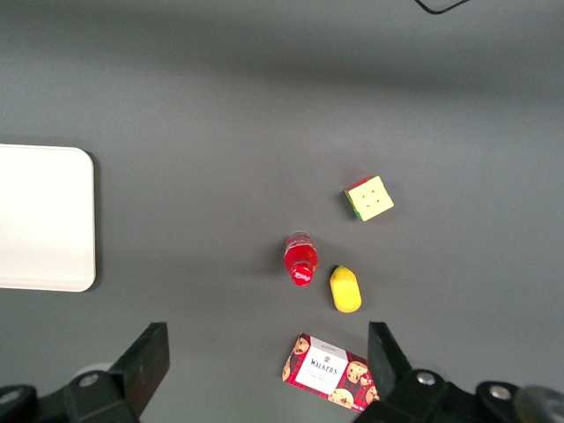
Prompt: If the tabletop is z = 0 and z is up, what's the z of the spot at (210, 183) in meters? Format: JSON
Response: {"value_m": 0.000}

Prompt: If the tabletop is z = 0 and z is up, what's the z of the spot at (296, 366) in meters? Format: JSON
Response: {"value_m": 0.037}

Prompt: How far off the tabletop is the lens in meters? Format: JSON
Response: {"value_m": 0.608}

